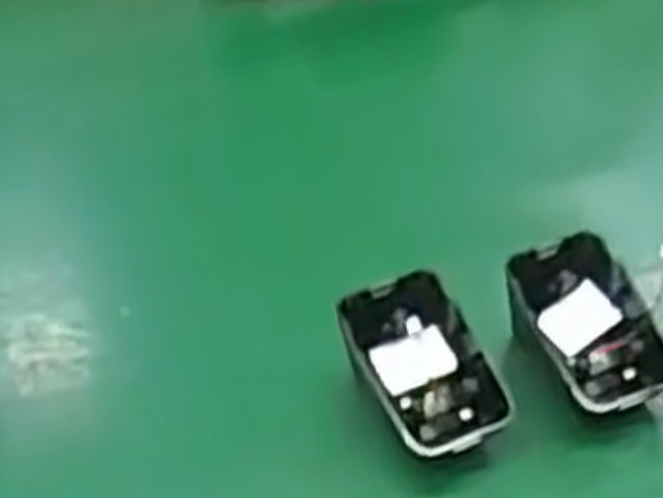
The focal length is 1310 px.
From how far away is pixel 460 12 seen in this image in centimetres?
74.4

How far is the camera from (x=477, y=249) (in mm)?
789

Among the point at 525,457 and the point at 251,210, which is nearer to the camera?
the point at 525,457

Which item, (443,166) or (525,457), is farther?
(443,166)

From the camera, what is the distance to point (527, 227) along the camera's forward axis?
0.792 metres

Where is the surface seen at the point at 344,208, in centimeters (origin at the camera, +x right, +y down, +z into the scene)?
(0.8, -2.4, 77.6)

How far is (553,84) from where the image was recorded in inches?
30.09

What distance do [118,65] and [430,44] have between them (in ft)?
0.599

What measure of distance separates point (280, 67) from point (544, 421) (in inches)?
13.16

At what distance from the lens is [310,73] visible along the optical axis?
0.755m

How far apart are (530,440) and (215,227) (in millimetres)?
356

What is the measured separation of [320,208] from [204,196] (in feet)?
0.238

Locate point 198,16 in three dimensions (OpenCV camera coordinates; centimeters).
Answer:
(-7.6, -13.4, 75.3)

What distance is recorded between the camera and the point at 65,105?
31.17 inches

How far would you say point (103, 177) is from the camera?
81.0cm

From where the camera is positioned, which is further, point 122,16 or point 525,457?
point 122,16

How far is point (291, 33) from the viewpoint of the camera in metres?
0.748

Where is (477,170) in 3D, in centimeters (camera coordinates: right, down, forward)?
(8.7, -4.7, 77.6)

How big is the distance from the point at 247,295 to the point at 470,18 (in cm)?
21.5

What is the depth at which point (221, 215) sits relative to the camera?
793mm

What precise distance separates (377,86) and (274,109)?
62 mm
